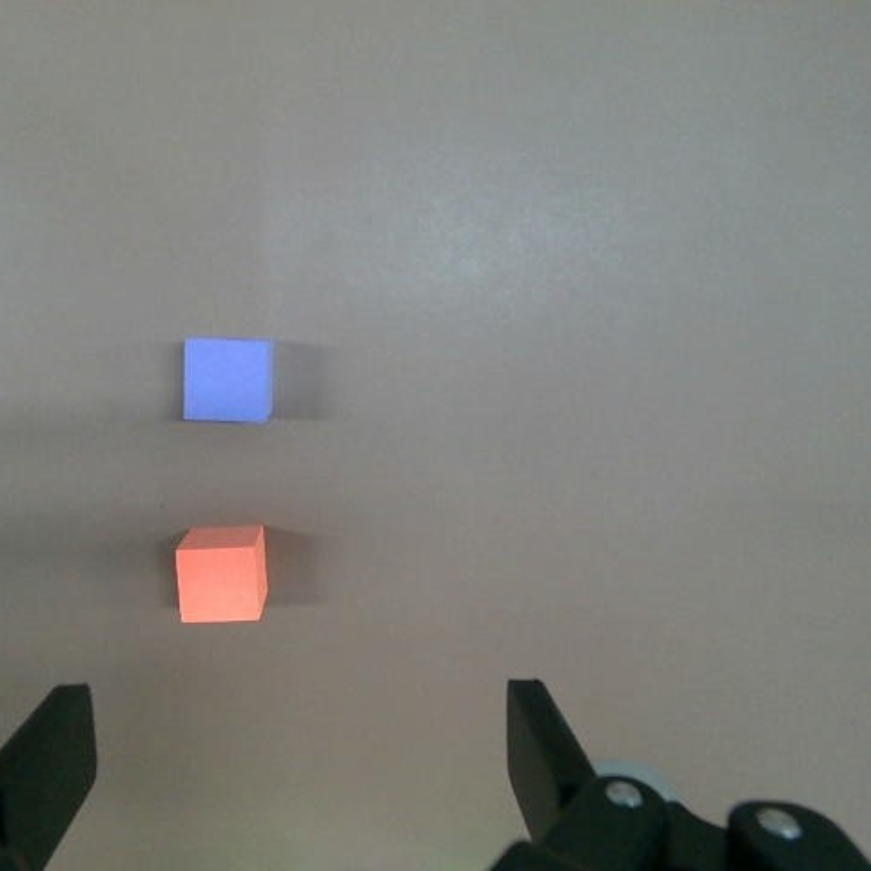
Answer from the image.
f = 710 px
### Suppose a robot must pull the orange block @ (220, 557), not push it, so it lines up with the image centre. Which side of the orange block @ (220, 557) should the gripper hold, left or right?
Right

### To slip past the sky-blue block @ (227, 371) without contact, should the gripper travel along the right or left part of the frame?
Right

### Pushing a blind up over this picture from the bottom, which disappears first: the orange block @ (220, 557) or the sky-blue block @ (227, 371)?
The orange block

### The sky-blue block @ (227, 371) never gets reached by a sideways scan starting at the image centre if the scan goes which way, left or right?
Right

